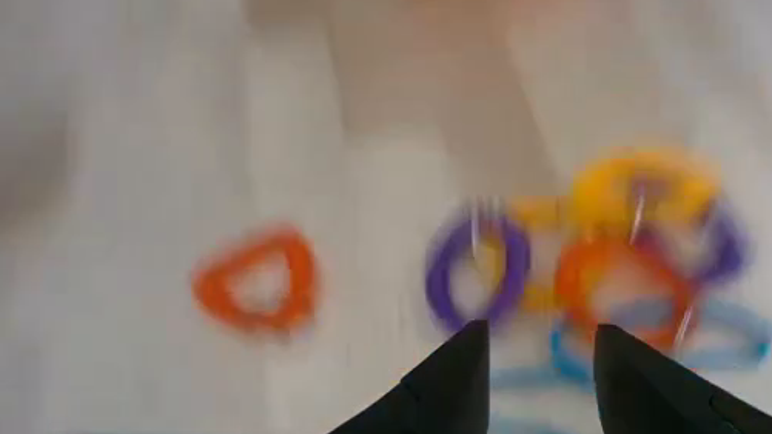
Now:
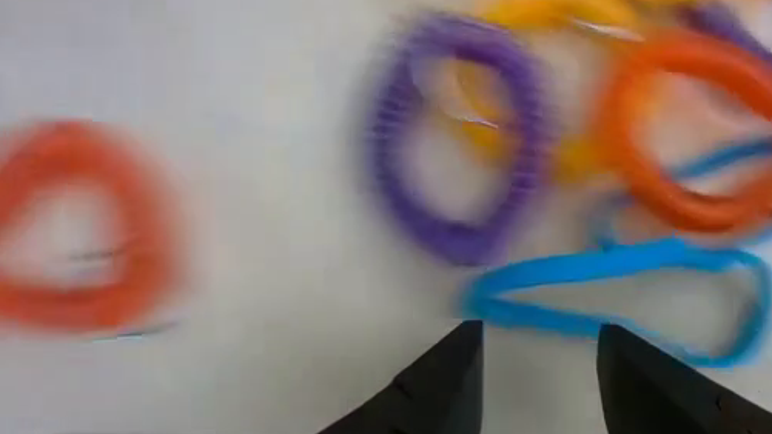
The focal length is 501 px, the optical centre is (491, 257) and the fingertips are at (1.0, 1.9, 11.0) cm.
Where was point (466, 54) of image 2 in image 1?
[495, 229]
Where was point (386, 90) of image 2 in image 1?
[447, 242]
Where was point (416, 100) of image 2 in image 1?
[462, 249]
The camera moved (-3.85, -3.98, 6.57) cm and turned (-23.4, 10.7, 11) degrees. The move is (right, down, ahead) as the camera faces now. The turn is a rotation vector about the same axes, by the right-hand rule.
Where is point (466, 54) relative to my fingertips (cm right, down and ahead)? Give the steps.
Same point in image 1: (495, 229)
Lens distortion: small
With the camera's turn undone = (495, 229) rotated by (23.4, -10.7, -11) degrees = (367, 14)
Parallax in x = 367 - 466 = -99 px
Pixels from centre = 367 - 491 = -124 px
Depth = (focal length * move right - pixels from centre * move ahead) / parallax = (501 * (-3.85) - (-124) * 6.57) / (-99) = (-1928.85 - (-814.68)) / (-99) = -1114.17 / (-99) = 11.3 cm
Right of the camera = (x - centre x) * depth / focal length = (466 - 491) * 11.3 / 501 = -0.6 cm
Down from the camera = (y - centre y) * depth / focal length = (54 - 257) * 11.3 / 501 = -4.6 cm
From the fingertips = (right, down, depth) - fingertips = (-0.6, -4.6, 11.3) - (1.0, 1.9, 11.0) = (-1.6, -6.5, 0.3) cm
Would closing now pinch that exact spot? no
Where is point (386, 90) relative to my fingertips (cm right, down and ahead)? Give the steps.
Same point in image 1: (447, 242)
Lens distortion: small
With the camera's turn undone = (447, 242) rotated by (23.4, -10.7, -11) degrees = (316, 39)
Parallax in x = 316 - 386 = -70 px
Pixels from centre = 316 - 491 = -175 px
Depth = (focal length * move right - pixels from centre * move ahead) / parallax = (501 * (-3.85) - (-175) * 6.57) / (-70) = (-1928.85 - (-1149.75)) / (-70) = -779.1 / (-70) = 11.1 cm
Right of the camera = (x - centre x) * depth / focal length = (386 - 491) * 11.1 / 501 = -2.3 cm
Down from the camera = (y - centre y) * depth / focal length = (90 - 257) * 11.1 / 501 = -3.7 cm
From the fingertips = (right, down, depth) - fingertips = (-2.3, -3.7, 11.1) - (1.0, 1.9, 11.0) = (-3.3, -5.6, 0.1) cm
Would closing now pinch that exact spot? no
